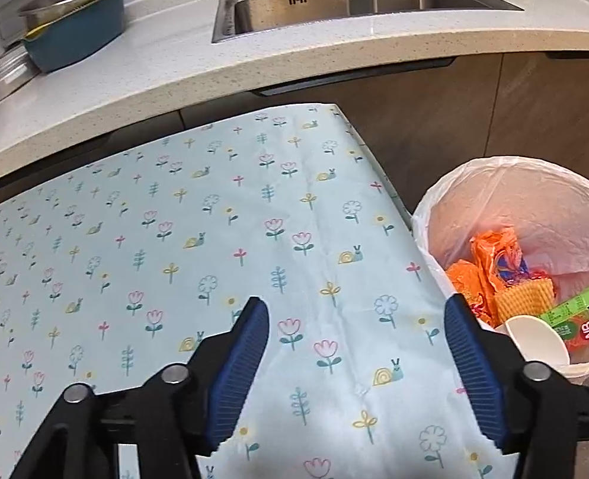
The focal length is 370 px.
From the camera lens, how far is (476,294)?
1.154ft

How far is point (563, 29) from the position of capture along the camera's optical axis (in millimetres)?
414

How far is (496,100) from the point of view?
52.6 cm

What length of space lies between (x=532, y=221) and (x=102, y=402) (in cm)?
45.6

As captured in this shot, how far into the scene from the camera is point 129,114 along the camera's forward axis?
0.432 m

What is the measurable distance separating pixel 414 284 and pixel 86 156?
46.7cm

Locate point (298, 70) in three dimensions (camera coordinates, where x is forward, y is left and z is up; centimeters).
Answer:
(43.2, -0.1, 21.4)

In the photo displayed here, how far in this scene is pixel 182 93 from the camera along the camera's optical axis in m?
0.427

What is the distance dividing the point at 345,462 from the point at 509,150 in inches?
26.49

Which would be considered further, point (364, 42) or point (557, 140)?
point (557, 140)

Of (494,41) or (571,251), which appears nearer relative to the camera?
(571,251)

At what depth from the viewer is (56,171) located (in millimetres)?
460

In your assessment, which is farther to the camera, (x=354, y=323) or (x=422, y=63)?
(x=422, y=63)

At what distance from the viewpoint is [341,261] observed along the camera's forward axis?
0.275 meters

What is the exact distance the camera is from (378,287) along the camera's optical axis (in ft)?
0.831

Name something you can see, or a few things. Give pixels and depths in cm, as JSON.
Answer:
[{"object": "blue pot", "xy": [75, 25], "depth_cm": 56.0}, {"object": "steel sink", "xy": [354, 2], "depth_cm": 77.6}, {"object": "bench", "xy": [128, 271], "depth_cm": 30.6}]

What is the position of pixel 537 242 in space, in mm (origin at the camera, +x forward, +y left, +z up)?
(388, -305, -9)

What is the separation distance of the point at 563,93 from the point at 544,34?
0.176 metres
